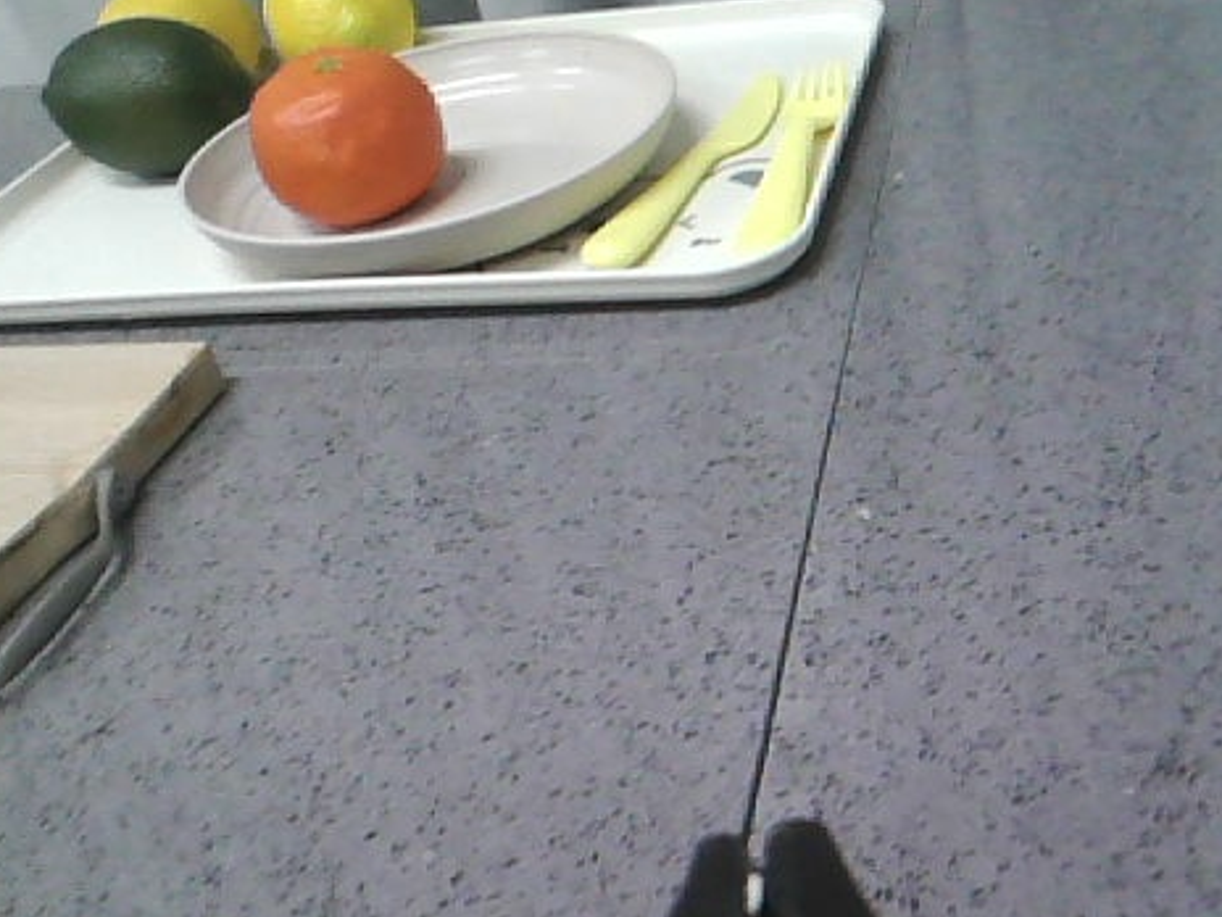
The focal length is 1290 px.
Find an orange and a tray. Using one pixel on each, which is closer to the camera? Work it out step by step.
Orange: at (346, 122), depth ≈ 47.4 cm
Tray: at (75, 241), depth ≈ 54.8 cm
Depths: 47.4 < 54.8
Closer to the camera: orange
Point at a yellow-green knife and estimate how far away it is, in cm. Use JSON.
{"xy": [638, 227], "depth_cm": 46.7}
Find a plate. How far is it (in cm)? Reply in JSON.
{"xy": [557, 117], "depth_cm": 58.3}
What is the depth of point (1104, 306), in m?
0.399
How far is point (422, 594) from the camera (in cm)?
33.9
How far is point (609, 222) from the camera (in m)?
0.475
